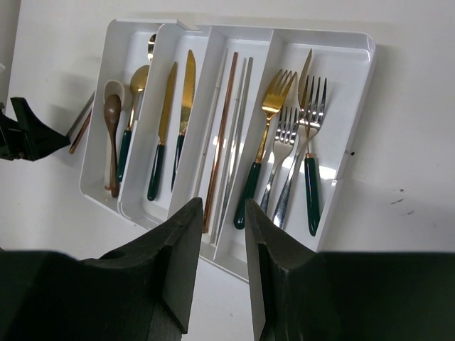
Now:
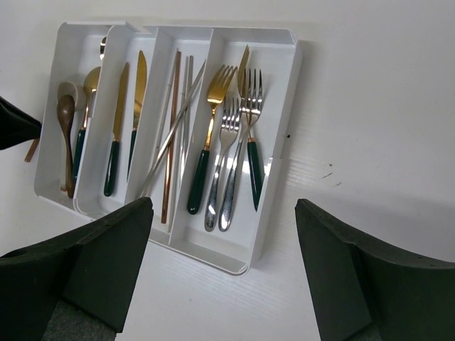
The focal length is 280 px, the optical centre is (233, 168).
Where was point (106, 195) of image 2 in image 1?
[149, 198]
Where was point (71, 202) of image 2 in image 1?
[115, 204]
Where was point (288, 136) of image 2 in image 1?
[353, 153]
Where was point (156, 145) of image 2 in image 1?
[203, 152]
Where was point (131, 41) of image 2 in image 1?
[180, 39]
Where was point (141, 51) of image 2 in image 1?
[190, 50]
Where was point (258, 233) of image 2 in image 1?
hidden
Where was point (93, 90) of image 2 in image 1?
[139, 90]
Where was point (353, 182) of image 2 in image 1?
[429, 213]
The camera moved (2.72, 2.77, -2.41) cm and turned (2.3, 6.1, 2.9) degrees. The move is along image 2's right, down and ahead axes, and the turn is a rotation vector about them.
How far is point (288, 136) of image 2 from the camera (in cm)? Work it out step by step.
Same point in image 1: (353, 153)
Lens distortion: small
With the camera's turn undone = (353, 153) rotated by (-2.3, -6.1, -2.9) degrees = (318, 160)
Parallax in x = 318 - 288 = 30 px
Pixels from centre = 318 - 233 = 85 px
Depth = (focal length * move right - pixels from centre * move ahead) / parallax = (280 * 2.72 - 85 * (-2.41)) / 30 = (761.6 - (-204.85)) / 30 = 966.45 / 30 = 32.2 cm
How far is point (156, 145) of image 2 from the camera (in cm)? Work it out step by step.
Same point in image 1: (203, 152)
Lens distortion: small
With the camera's turn undone = (203, 152) rotated by (-2.3, -6.1, -2.9) degrees = (172, 165)
Parallax in y = 165 - 145 = 20 px
Pixels from centre = 165 - 168 = -3 px
Depth = (focal length * move down - pixels from centre * move ahead) / parallax = (280 * 2.77 - (-3) * (-2.41)) / 20 = (775.6 - 7.23) / 20 = 768.37 / 20 = 38.4 cm
